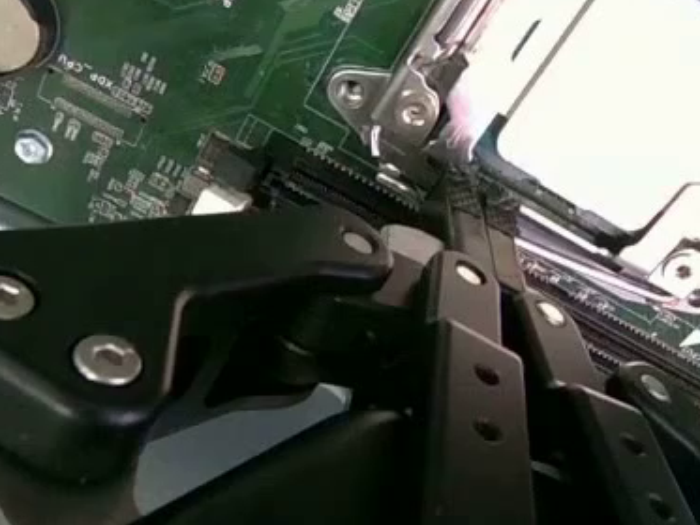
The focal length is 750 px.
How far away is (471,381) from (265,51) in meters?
0.088

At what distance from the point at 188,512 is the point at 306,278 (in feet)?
0.133

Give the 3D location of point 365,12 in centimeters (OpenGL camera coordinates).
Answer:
(0.3, 4.8, -14.3)

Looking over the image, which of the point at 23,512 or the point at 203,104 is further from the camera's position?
the point at 203,104

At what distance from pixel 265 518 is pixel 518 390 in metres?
0.037

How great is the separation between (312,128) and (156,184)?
0.037m

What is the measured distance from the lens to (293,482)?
0.074m

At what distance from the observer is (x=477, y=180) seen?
0.155 meters

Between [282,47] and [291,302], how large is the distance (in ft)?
0.217

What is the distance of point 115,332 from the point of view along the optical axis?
0.077 m

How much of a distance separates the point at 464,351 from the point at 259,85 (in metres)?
0.083

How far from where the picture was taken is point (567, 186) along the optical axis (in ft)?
0.490

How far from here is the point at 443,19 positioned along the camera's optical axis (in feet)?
0.452

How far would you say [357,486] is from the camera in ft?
0.249

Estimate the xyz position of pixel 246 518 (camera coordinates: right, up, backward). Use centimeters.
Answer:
(-0.9, -2.3, -6.8)

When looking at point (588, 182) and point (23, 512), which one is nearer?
point (23, 512)

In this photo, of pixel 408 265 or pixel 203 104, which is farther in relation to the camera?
pixel 203 104

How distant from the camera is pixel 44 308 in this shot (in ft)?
0.249

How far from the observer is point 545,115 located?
14.2 cm

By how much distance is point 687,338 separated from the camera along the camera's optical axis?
0.576 feet

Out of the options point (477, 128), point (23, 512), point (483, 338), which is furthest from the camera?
point (477, 128)

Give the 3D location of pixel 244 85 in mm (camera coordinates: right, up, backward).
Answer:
(-21, 36, -153)

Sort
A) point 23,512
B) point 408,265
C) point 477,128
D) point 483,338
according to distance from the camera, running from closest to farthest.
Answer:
point 23,512 → point 483,338 → point 408,265 → point 477,128
